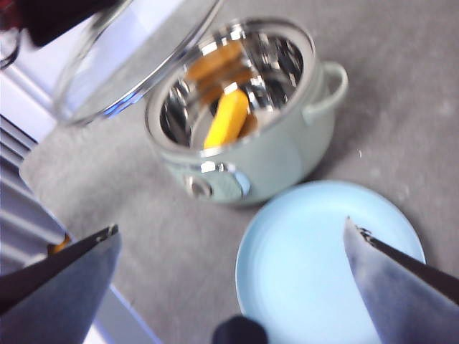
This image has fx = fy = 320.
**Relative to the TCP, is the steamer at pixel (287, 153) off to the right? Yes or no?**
Yes

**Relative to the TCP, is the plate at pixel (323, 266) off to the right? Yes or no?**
Yes

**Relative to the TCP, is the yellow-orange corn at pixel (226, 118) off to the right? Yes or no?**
No

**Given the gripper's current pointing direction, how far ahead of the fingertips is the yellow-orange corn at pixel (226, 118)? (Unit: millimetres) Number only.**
332

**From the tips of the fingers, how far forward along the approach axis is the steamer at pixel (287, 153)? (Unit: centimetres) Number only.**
23.8

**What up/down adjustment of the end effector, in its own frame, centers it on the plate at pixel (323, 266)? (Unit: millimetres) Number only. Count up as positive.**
-160

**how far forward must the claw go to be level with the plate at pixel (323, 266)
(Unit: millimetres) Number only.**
185

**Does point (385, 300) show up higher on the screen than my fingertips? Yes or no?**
No

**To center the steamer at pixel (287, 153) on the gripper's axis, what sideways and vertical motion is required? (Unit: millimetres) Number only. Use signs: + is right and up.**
(60, -43)

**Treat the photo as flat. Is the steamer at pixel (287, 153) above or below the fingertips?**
Above

